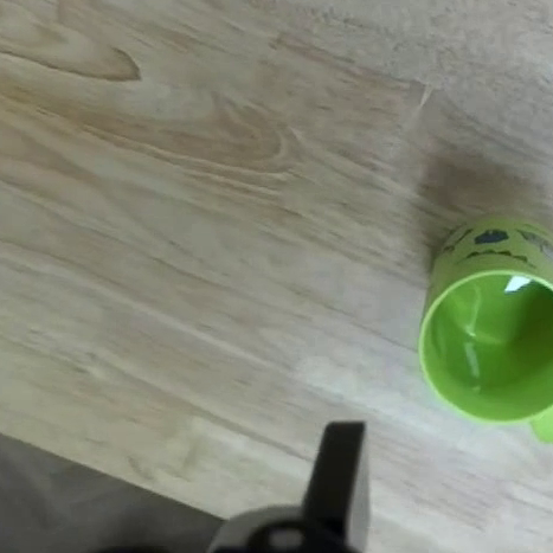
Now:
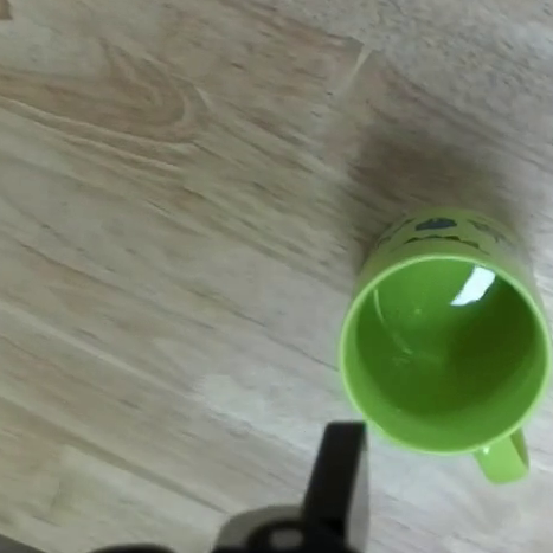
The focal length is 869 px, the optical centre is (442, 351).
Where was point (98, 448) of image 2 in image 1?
[220, 418]
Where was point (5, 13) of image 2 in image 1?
[134, 75]
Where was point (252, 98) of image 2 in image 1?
[336, 134]
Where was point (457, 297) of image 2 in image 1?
[510, 284]
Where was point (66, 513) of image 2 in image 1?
[197, 470]
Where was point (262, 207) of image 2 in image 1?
[346, 221]
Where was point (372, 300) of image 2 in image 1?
[444, 302]
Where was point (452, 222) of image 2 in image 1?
[505, 234]
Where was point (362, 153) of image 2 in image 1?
[428, 173]
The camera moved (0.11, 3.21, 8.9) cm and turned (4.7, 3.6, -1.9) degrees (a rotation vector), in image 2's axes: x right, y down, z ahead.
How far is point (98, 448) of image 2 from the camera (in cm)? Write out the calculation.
Same point in image 1: (220, 418)
Lens distortion: small
Corrected for the turn = (220, 418) rotated by (-4.7, -3.6, 1.9) degrees = (155, 484)
Parallax in x = 155 − 98 = 57 px
Pixels from centre = 155 − 442 = -287 px
Depth = (focal length × move right − pixels from centre × move ahead) ÷ parallax = (869 × 0.11 − (-287) × 8.9) ÷ 57 = (95.59 − (-2554.3)) ÷ 57 = 2649.89 ÷ 57 = 46.5 cm
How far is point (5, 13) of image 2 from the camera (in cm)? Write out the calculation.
Same point in image 1: (134, 75)
Lens distortion: small
Corrected for the turn = (134, 75) rotated by (-4.7, -3.6, 1.9) degrees = (87, 135)
Parallax in y = 135 − 13 = 122 px
Pixels from centre = 135 − 351 = -216 px
Depth = (focal length × move down − pixels from centre × move ahead) ÷ parallax = (869 × 3.21 − (-216) × 8.9) ÷ 122 = (2789.49 − (-1922.4)) ÷ 122 = 4711.89 ÷ 122 = 38.6 cm
